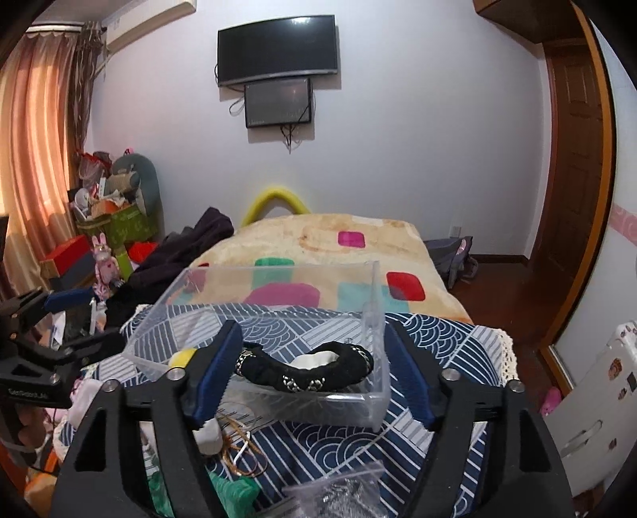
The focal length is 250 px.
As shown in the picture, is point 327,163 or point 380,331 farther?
point 327,163

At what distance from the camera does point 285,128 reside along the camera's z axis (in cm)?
132.3

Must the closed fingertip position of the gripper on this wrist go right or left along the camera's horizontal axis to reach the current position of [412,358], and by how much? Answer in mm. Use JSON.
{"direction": "right", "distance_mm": 37}

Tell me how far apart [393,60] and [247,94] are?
0.91 m

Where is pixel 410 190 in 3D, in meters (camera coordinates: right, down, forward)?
(0.640, -0.483, 1.462)

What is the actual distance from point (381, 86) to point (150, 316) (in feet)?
5.13

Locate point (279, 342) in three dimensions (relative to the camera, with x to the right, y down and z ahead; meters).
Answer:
(-0.038, 0.091, 0.280)

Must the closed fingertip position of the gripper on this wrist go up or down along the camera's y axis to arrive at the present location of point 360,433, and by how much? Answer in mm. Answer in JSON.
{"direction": "down", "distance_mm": 112}

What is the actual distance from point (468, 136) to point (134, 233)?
2342 millimetres

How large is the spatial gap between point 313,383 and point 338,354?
0.115ft

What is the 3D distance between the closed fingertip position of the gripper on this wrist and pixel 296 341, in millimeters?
160

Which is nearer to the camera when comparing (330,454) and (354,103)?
(330,454)

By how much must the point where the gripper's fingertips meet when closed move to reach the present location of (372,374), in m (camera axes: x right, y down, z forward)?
(0.044, 0.044, 0.036)

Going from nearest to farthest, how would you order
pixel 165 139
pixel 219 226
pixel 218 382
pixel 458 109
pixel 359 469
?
pixel 218 382 → pixel 359 469 → pixel 219 226 → pixel 458 109 → pixel 165 139

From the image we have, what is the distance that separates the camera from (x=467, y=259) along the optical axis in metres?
1.47

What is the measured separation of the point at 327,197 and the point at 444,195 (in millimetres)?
806

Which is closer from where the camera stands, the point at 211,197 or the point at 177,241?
the point at 177,241

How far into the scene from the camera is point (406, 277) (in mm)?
583

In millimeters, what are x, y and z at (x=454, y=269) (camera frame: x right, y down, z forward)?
(891, 30, 1365)

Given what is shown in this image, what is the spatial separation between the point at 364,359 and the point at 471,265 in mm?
1702

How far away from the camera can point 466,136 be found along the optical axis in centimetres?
122.8

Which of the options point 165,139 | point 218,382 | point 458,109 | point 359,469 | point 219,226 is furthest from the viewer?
point 165,139

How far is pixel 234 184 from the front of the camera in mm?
1507

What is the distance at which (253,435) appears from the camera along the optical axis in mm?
184

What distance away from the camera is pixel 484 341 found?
23.2 centimetres

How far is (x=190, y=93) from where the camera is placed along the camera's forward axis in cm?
118.8

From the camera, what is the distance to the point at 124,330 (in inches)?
12.20
